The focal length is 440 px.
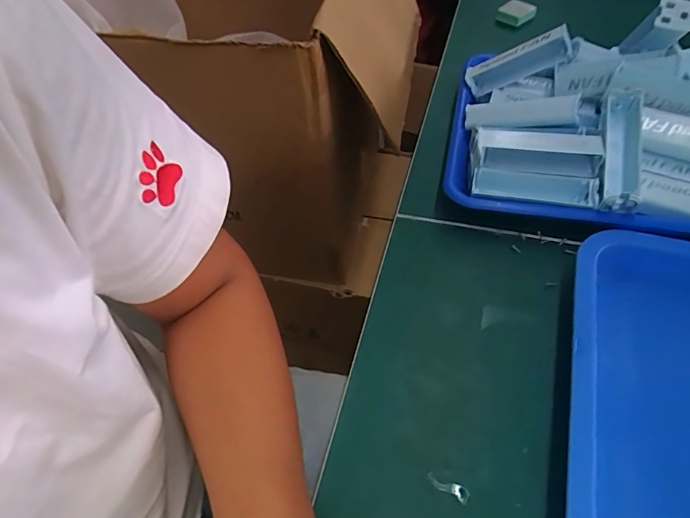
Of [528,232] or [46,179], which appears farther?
[528,232]

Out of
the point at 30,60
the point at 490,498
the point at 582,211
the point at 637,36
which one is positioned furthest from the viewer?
the point at 637,36

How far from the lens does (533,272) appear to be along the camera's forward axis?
13.90 inches

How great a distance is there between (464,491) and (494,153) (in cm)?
26.3

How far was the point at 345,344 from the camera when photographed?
897 mm

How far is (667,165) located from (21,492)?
496 millimetres

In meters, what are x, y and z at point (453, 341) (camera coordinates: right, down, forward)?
(0.083, 0.063, 0.334)

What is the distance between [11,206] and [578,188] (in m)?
0.385

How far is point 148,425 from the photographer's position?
0.264 meters

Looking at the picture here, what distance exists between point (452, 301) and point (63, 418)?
26.7 cm

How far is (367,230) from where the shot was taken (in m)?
0.826

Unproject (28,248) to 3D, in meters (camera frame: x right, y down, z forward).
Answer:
(-0.129, -0.004, 0.178)

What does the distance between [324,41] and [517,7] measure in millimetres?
351

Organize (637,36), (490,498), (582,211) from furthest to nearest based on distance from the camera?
(637,36) → (582,211) → (490,498)

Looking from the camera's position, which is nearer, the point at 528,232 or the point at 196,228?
the point at 196,228

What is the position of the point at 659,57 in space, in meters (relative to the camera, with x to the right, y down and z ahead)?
(0.286, -0.184, 0.399)

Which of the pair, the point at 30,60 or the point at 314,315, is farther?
the point at 314,315

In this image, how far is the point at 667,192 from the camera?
14.28 inches

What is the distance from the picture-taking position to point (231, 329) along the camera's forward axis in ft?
0.966

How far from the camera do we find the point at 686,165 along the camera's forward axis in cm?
37.4

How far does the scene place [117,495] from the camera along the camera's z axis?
0.837ft

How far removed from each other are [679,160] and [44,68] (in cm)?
45.2

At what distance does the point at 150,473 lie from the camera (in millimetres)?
269
